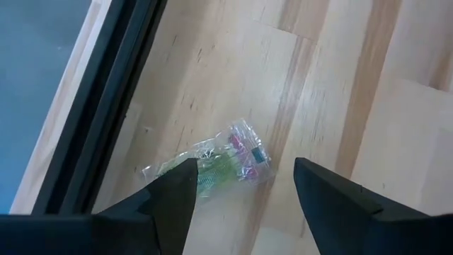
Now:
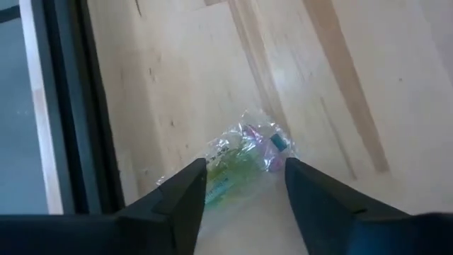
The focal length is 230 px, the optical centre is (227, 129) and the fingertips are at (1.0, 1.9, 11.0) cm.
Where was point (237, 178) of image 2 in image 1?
[217, 179]
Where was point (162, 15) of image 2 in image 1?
[238, 12]
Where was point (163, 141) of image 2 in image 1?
[175, 114]
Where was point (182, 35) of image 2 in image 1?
[244, 39]
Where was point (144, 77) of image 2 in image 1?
[191, 53]
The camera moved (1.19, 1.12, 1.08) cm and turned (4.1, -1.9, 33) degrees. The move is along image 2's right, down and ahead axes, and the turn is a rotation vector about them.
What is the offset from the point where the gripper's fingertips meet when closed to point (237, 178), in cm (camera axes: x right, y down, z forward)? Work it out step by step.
In image 1: (217, 179)
Lens distortion: small
Without the rotation = (217, 179) rotated by (-4.1, 1.9, -33) degrees = (258, 191)
Shift in x = 258 − 237 = 21 px
Pixels from centre = 258 − 227 = 31 px
Depth = (focal length × move right − pixels from centre × move ahead) ÷ shift = (230 × 1.19 − 31 × 1.08) ÷ 21 = (273.7 − 33.48) ÷ 21 = 240.22 ÷ 21 = 11.4 cm
Right of the camera = (x − centre x) × depth ÷ focal length = (237 − 227) × 11.4 ÷ 230 = 0.5 cm
Down from the camera = (y − centre y) × depth ÷ focal length = (178 − 129) × 11.4 ÷ 230 = 2.4 cm
Offset = (right, down, depth) − fingertips = (0.5, 2.4, 11.4) − (1.0, 1.9, 11.0) = (-0.5, 0.5, 0.4) cm
Between the fingers? yes
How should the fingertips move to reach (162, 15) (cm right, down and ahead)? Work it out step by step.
In image 1: (238, 12)
Lens distortion: small
Without the rotation = (238, 12) rotated by (-4.1, 1.9, -33) degrees = (186, 42)
Shift in y = 42 − 15 = 27 px
Pixels from centre = 42 − 129 = -87 px
Depth = (focal length × move down − pixels from centre × move ahead) ÷ shift = (230 × 1.12 − (-87) × 1.08) ÷ 27 = (257.6 − (-93.96)) ÷ 27 = 351.56 ÷ 27 = 13.0 cm
Right of the camera = (x − centre x) × depth ÷ focal length = (162 − 227) × 13.0 ÷ 230 = -3.7 cm
Down from the camera = (y − centre y) × depth ÷ focal length = (15 − 129) × 13.0 ÷ 230 = -6.4 cm
Offset = (right, down, depth) − fingertips = (-3.7, -6.4, 13.0) − (1.0, 1.9, 11.0) = (-4.7, -8.3, 2.0) cm
Between the fingers? no
